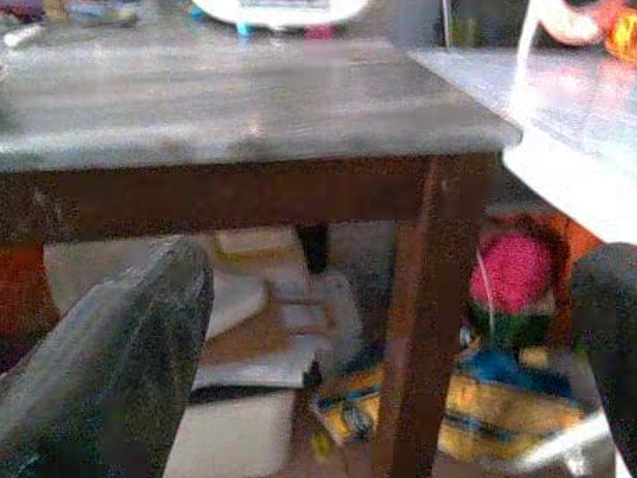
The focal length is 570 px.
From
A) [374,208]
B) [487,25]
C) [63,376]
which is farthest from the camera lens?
[487,25]

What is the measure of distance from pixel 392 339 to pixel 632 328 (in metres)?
0.575

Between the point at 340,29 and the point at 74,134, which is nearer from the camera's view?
the point at 74,134

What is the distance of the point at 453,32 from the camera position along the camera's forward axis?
0.940 metres

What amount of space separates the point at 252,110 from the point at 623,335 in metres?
0.427

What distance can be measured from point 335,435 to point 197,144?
2.442 feet

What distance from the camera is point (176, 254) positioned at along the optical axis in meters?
0.093

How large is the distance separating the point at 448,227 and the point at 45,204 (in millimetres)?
339

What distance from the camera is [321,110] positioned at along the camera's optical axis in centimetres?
48.3

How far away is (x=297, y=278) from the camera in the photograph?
1.020 m

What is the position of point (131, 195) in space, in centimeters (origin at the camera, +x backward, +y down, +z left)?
(-43.5, -3.3, 14.3)

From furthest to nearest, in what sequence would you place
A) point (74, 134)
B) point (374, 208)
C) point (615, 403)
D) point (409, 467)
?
point (409, 467), point (374, 208), point (74, 134), point (615, 403)

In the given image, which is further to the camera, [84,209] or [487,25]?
[487,25]

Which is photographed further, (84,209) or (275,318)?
(275,318)

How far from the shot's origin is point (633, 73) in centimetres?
68.2

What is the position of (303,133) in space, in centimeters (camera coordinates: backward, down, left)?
(-43.5, -8.2, 1.2)

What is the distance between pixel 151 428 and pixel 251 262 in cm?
96.2

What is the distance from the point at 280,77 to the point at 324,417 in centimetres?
65.0

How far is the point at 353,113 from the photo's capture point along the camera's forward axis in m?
0.478

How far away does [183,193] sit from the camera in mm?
443

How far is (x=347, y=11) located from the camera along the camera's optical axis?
0.765 m

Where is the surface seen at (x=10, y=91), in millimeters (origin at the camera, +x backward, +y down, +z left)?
(-510, -132, 275)

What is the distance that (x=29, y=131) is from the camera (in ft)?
1.398
